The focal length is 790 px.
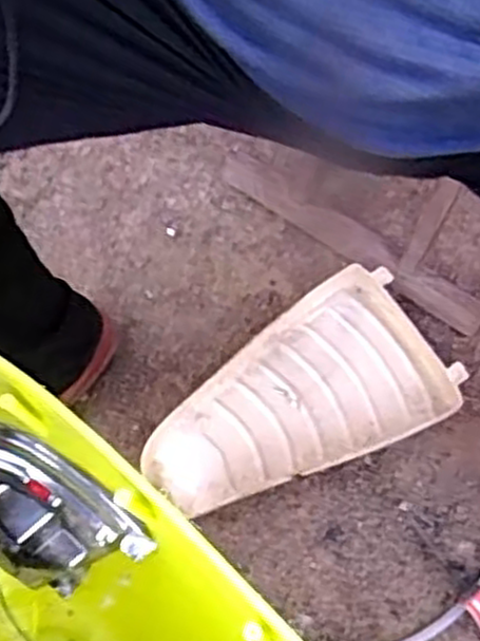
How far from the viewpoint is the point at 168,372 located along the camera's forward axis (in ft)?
2.642

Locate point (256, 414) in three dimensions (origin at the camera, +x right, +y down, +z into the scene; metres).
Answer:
(0.016, 0.090, 0.755)

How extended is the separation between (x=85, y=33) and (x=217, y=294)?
0.413 metres

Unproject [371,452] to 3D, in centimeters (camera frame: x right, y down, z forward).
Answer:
(12.5, 12.5, 73.7)

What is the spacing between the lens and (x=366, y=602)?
27.69 inches

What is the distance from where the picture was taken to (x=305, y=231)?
83.8 centimetres

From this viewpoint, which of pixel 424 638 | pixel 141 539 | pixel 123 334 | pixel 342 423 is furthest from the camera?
pixel 123 334

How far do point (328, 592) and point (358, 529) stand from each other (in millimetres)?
65

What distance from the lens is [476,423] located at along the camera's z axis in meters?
0.752

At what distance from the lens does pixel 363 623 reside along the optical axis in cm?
70.0

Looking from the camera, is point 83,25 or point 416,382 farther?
point 416,382

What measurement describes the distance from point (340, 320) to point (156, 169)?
27.9 centimetres

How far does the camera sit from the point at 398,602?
695 millimetres

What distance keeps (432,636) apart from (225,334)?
1.167 ft

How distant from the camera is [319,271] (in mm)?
843

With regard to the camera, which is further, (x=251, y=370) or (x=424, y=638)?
(x=251, y=370)

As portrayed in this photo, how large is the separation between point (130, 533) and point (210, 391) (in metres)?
0.355

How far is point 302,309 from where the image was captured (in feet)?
2.620

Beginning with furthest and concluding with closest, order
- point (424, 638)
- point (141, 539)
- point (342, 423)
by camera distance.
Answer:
point (342, 423), point (424, 638), point (141, 539)

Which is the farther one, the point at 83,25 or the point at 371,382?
the point at 371,382

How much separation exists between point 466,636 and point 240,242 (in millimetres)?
458

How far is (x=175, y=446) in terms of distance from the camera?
74.3 centimetres

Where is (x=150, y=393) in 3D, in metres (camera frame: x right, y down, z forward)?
(-0.089, 0.074, 0.797)
